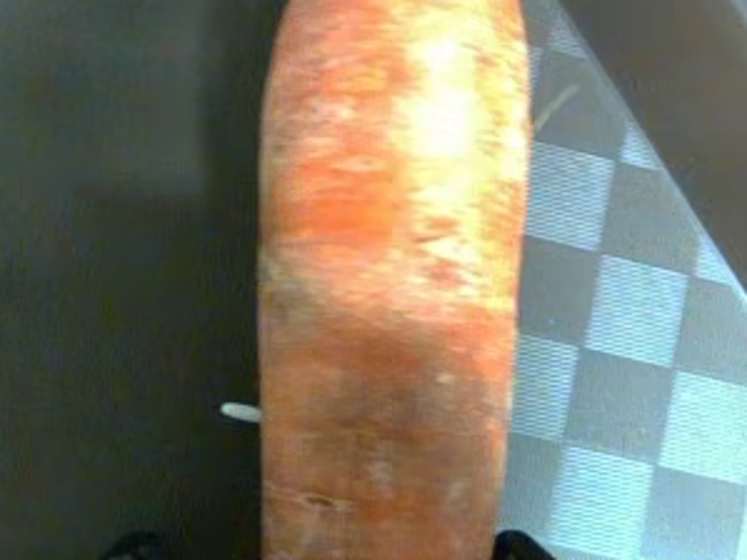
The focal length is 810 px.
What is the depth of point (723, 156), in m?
0.10
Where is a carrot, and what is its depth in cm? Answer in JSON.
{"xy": [398, 73], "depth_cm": 7.9}
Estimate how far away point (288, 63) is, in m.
0.08
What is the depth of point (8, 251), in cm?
10.2
